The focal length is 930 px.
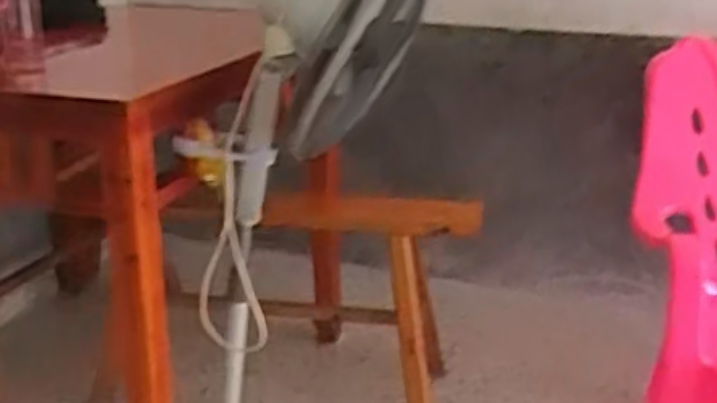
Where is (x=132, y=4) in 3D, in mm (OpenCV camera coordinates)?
(-665, -583, 2715)

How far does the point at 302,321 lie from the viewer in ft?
7.573

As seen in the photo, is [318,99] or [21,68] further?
[21,68]

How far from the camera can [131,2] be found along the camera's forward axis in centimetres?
271.9

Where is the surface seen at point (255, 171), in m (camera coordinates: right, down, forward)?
(-0.194, -0.056, 1.736)

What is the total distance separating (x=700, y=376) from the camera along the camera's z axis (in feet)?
5.758

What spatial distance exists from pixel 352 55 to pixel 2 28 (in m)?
0.749

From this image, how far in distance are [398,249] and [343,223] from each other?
138mm

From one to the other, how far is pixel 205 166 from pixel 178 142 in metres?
0.072

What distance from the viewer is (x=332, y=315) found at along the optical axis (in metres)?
2.282

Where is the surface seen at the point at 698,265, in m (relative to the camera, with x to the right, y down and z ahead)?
(0.666, 0.124, 1.827)

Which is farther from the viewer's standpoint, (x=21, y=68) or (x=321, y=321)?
(x=321, y=321)

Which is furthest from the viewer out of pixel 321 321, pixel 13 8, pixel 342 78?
pixel 321 321

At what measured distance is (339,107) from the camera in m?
1.685

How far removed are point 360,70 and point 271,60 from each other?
20.0 cm

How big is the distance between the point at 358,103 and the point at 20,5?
667 mm

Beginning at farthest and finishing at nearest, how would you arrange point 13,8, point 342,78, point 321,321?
point 321,321
point 13,8
point 342,78

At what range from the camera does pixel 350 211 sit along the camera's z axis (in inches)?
81.42

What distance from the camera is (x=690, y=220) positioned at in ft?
7.105

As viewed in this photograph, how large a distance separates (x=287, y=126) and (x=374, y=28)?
25.1 cm

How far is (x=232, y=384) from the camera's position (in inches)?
76.79
